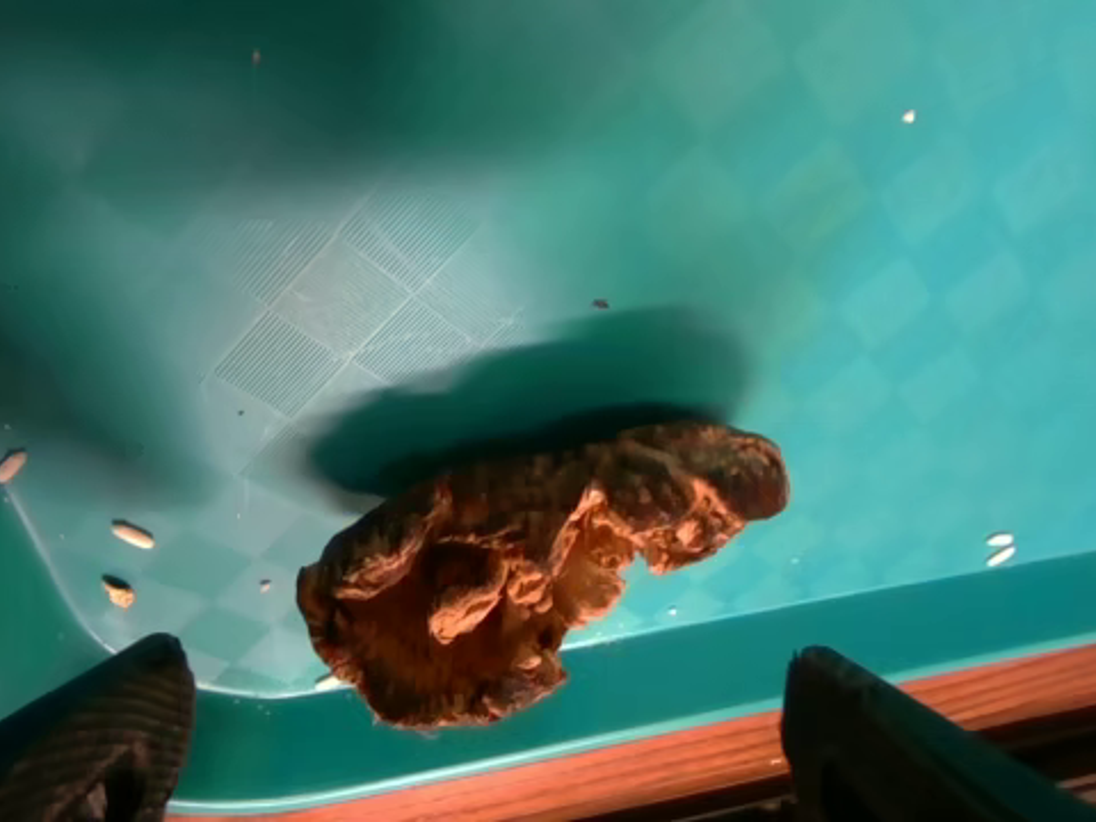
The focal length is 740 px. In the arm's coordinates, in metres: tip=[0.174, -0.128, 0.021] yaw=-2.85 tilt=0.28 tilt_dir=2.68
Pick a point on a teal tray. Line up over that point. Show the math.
Teal tray: pixel (348, 236)
Where the gripper would land: (484, 675)
Offset right in the image: about -0.012 m
Offset up in the image: about 0.048 m
Image right, in the arm's axes = (cos(yaw), sin(yaw)) = (cos(-2.85), sin(-2.85)) = (-0.958, -0.287)
Image up, in the arm's axes = (-sin(yaw), cos(yaw)) = (0.287, -0.958)
Move = offset right * image right + offset up * image up = -0.012 * (-0.958, -0.287) + 0.048 * (0.287, -0.958) = (0.025, -0.043) m
Goal = tip + move = (0.174, -0.128) + (0.025, -0.043) = (0.199, -0.171) m
Length of the move = sqrt(0.025^2 + (-0.043)^2) = 0.050 m
Already lined up (within 0.02 m)? 0.050 >= 0.02, so no
